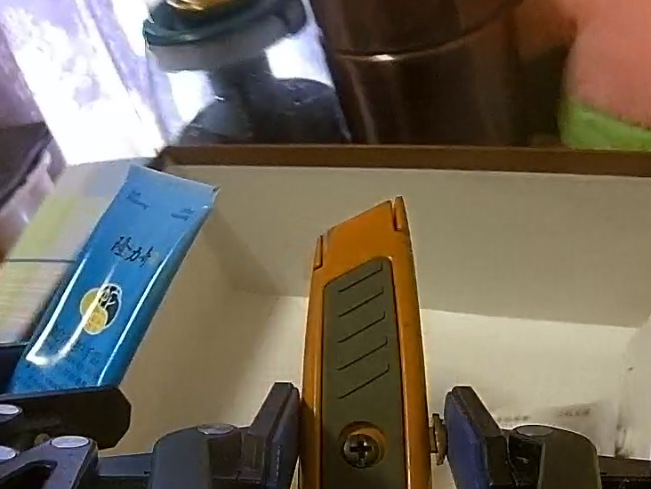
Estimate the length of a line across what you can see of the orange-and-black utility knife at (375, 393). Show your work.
Real span ≈ 2.6 cm
Endpoints: (301, 393), (426, 393)
Span in the image = 426 − 301 = 125 px
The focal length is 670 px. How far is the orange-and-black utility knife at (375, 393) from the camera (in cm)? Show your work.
Depth = focal length × real span / span in the image = 670 × 2.6 / 125 = 13.9 cm
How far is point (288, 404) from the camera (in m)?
0.13
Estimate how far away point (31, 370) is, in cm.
19.2
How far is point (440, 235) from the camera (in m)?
0.33
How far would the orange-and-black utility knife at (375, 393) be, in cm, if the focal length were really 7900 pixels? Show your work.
Depth = focal length × real span / span in the image = 7900 × 2.6 / 125 = 164.3 cm
